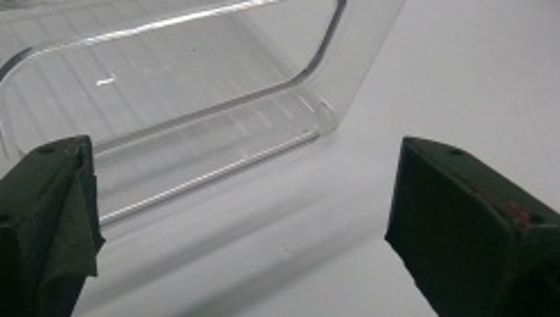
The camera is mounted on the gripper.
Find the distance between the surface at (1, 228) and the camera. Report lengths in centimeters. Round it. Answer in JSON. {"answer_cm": 6}
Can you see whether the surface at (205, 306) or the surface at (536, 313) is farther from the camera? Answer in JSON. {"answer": "surface at (205, 306)"}
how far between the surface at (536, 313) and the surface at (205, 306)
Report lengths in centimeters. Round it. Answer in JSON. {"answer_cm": 8}
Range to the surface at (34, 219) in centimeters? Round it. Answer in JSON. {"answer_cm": 7}
